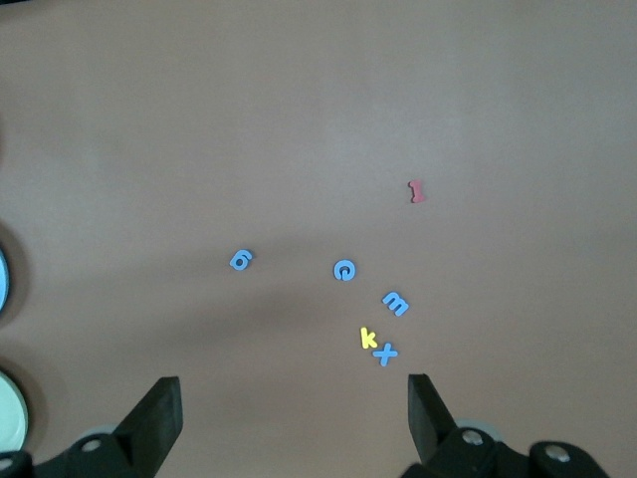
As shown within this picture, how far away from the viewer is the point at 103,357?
2.011 feet

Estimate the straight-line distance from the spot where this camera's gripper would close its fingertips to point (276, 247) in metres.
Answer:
0.432

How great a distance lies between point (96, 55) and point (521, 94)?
620 millimetres

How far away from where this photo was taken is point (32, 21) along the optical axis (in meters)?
0.552

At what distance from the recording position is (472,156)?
0.564m

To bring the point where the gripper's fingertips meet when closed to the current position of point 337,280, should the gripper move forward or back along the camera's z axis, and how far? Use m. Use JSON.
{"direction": "forward", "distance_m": 0.429}

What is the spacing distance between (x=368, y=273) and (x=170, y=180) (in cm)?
33.1

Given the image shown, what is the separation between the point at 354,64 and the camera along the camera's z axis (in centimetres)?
55.2

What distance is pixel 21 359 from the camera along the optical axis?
615 millimetres

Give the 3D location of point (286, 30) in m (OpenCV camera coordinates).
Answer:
(-0.050, -0.301, 0.547)

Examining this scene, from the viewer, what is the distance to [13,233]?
0.592 m

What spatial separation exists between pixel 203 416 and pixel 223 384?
65 millimetres

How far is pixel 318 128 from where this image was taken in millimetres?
565

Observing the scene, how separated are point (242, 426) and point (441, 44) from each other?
2.166 feet

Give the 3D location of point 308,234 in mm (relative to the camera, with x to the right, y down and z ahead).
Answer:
(-19, -9, 586)

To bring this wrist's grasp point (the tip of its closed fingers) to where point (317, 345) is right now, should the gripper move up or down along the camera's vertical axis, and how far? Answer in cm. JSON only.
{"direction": "down", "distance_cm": 10.5}

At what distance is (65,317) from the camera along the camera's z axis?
606 mm

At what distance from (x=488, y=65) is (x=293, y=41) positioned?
0.925 feet

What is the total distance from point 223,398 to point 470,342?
403mm

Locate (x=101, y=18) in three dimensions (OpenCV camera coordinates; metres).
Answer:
(-0.317, -0.320, 0.549)

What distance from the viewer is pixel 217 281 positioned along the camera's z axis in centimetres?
59.7

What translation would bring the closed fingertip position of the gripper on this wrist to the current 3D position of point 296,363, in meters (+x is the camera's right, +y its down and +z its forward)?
(-0.028, 0.136, 0.446)

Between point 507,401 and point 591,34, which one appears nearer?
point 591,34
